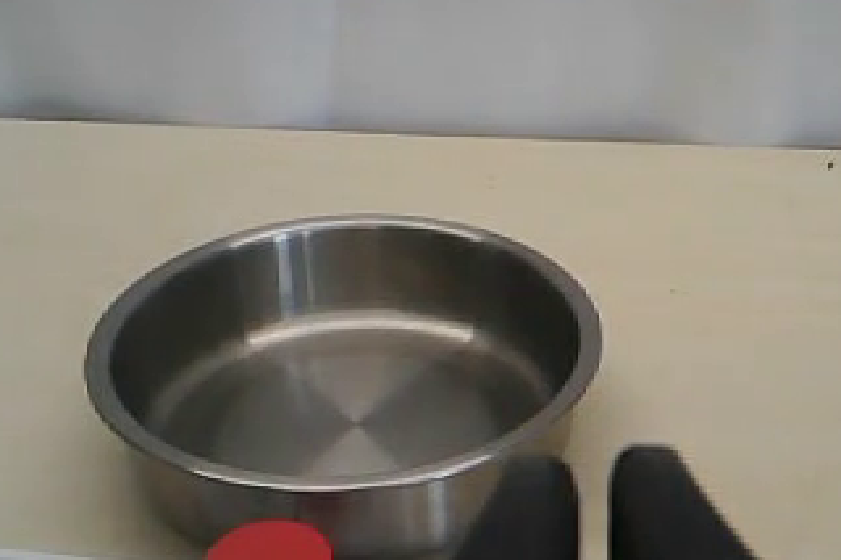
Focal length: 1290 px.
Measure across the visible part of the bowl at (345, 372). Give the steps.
Physical size: about 16.3 cm
Edge pixels: (88, 390), (584, 390)
Size in the image = 584 - 88 = 496 px
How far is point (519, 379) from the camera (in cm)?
50.2
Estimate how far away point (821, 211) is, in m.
0.65
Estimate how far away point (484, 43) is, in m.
0.70
